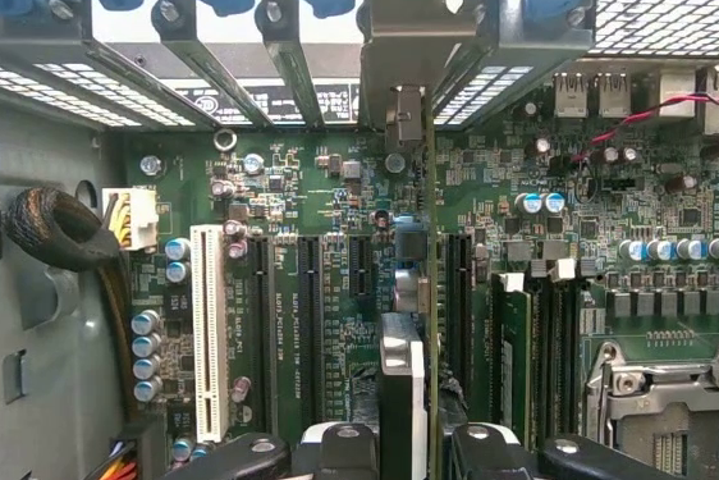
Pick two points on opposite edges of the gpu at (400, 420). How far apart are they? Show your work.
Physical span ≈ 1.2 cm
Edge pixels: (378, 421), (426, 420)
Span in pixels = sqrt((426 - 378)^2 + (421 - 420)^2) = 48 px
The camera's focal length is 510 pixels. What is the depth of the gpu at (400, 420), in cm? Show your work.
Distance from the camera = focal length * physical span / span in pixels = 510 * 1.2 / 48 = 12.8 cm
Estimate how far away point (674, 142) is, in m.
0.215
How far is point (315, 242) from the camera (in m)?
0.209
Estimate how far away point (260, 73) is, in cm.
13.0
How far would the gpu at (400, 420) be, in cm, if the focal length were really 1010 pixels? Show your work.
Distance from the camera = focal length * physical span / span in pixels = 1010 * 1.2 / 48 = 25.2 cm
